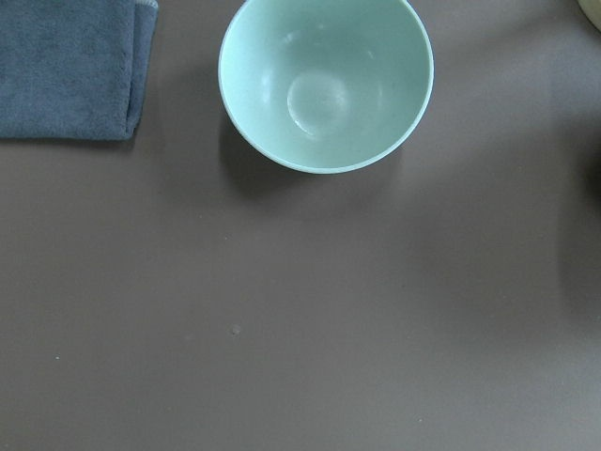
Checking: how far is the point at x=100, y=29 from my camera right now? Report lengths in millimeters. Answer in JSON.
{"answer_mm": 329}

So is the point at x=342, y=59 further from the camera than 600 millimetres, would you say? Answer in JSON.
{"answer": false}

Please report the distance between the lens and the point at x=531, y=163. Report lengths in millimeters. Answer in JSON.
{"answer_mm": 320}

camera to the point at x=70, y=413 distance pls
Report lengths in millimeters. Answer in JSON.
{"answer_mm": 310}

